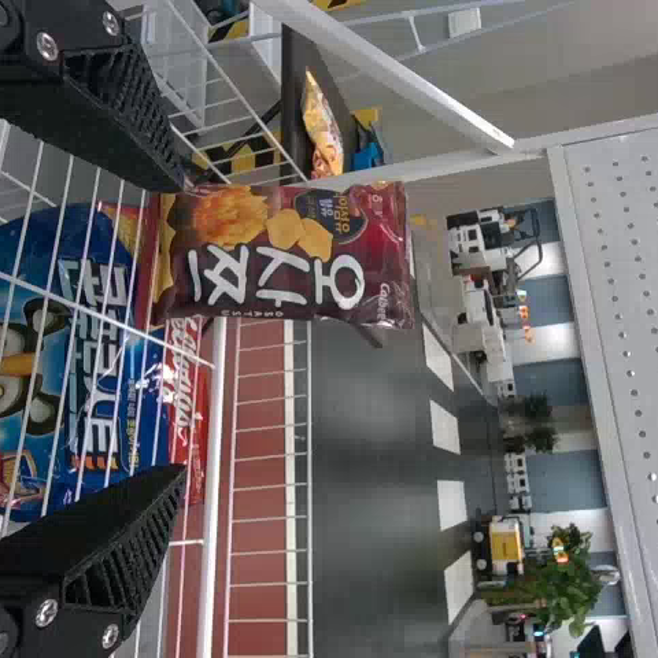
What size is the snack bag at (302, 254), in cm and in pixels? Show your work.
True size: about 22.2 cm
Edge pixels: (159, 254), (405, 254)
Size in pixels = 405 - 159 = 246 px
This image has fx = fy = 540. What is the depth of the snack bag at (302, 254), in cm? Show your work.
Distance from the camera = focal length * true size / size in pixels = 540 * 22.2 / 246 = 48.7 cm
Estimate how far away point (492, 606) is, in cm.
663.1
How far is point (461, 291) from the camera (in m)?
7.515
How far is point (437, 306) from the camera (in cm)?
677.1
